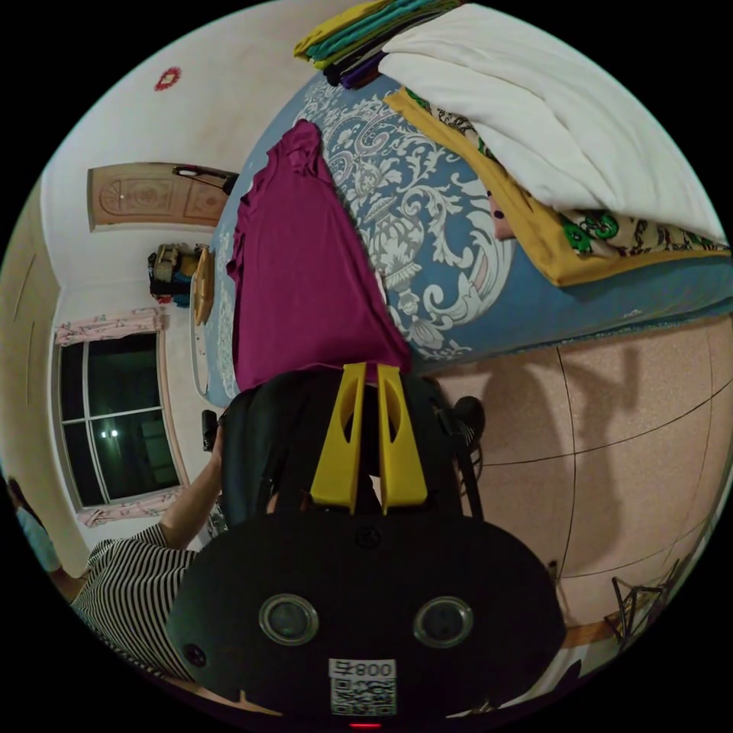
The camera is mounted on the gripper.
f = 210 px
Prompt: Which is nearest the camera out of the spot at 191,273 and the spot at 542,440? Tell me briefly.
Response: Closer: the spot at 542,440

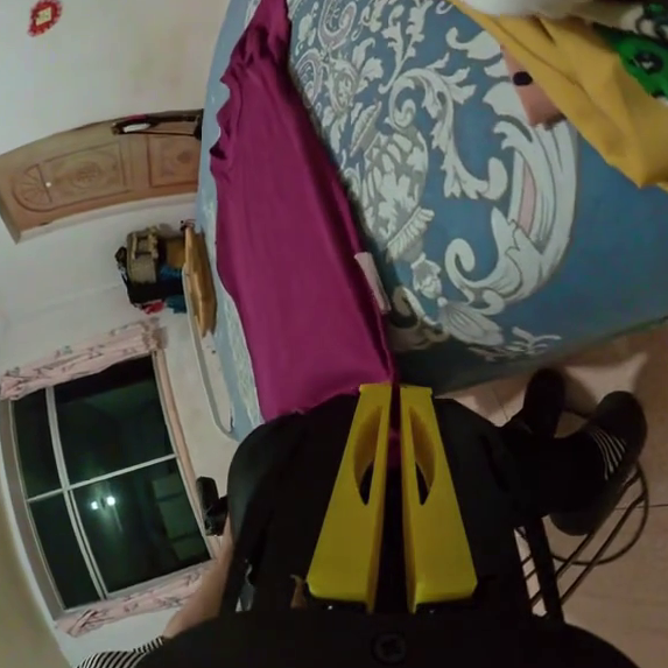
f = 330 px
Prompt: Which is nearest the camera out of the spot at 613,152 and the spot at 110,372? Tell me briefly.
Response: Closer: the spot at 613,152

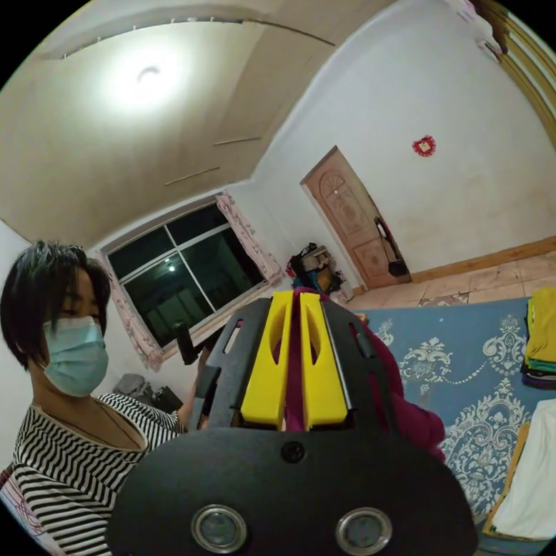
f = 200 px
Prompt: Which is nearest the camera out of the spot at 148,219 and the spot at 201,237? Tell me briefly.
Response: Closer: the spot at 148,219

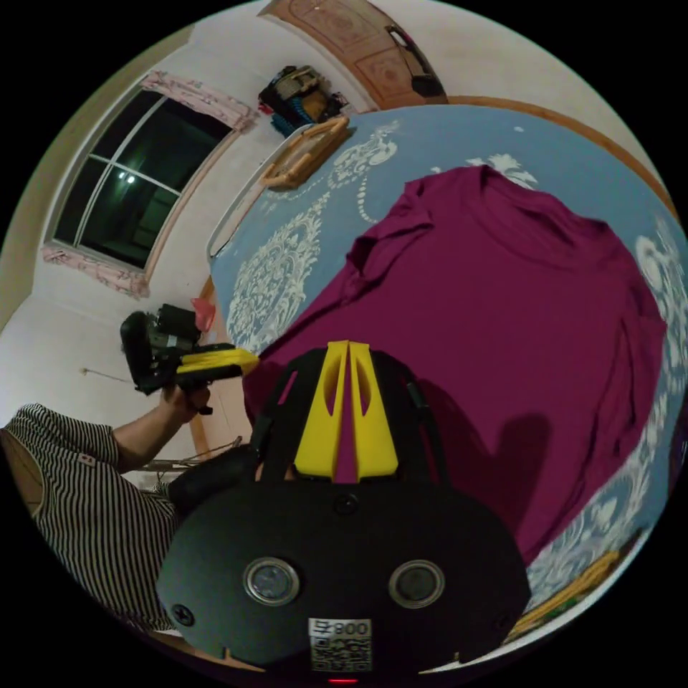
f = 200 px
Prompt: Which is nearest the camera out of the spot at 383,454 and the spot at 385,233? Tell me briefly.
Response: Closer: the spot at 383,454

